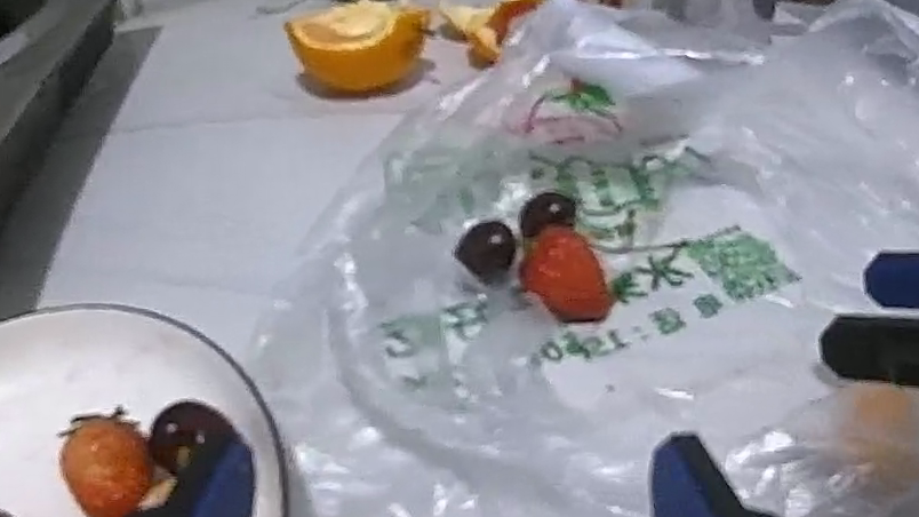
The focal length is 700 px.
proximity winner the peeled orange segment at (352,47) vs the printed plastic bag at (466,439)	printed plastic bag
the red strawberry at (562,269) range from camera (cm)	26.8
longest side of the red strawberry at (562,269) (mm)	41
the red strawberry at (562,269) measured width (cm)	2.9
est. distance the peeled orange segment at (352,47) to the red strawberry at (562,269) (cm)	21.8
